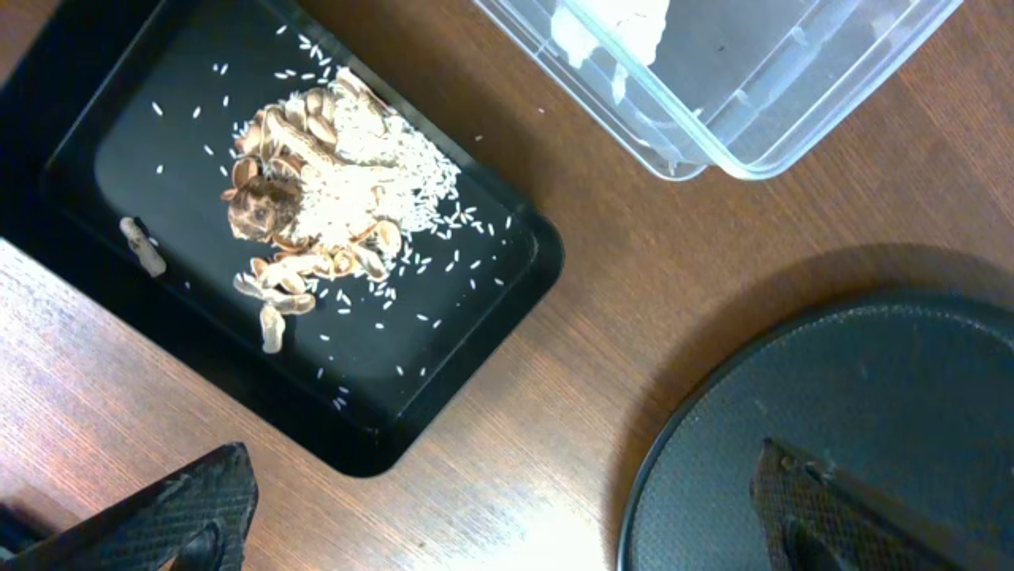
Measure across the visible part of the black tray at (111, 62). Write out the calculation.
Physical size: about 19.1 cm
Edge pixels: (165, 347), (362, 65)
Size in the image = sqrt((362 - 165)^2 + (347 - 65)^2) = 344 px
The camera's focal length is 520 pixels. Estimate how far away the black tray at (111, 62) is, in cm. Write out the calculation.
Distance = focal length * physical size / size in the image = 520 * 19.1 / 344 = 28.9 cm
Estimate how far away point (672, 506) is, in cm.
36.0
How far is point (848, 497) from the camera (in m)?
0.070
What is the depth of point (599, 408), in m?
0.346
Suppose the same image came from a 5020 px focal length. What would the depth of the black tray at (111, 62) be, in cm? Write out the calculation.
Distance = focal length * physical size / size in the image = 5020 * 19.1 / 344 = 278.7 cm
